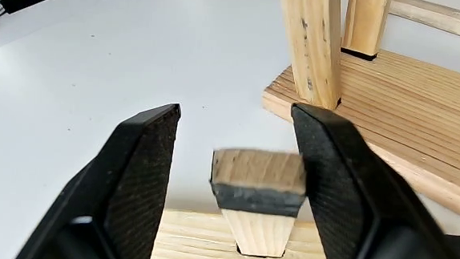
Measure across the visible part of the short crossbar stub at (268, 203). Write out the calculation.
Physical size: about 2.8 cm
Edge pixels: (216, 199), (301, 206)
Size in pixels = sqrt((301 - 216)^2 + (206 - 199)^2) = 85 px
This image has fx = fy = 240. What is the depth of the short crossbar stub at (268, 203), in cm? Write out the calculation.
Distance from the camera = focal length * physical size / size in pixels = 240 * 2.8 / 85 = 7.9 cm
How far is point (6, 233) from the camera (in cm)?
18.9
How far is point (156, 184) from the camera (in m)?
0.077
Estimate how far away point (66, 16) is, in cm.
46.8
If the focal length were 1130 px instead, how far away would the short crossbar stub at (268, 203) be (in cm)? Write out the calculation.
Distance from the camera = focal length * physical size / size in pixels = 1130 * 2.8 / 85 = 37.2 cm
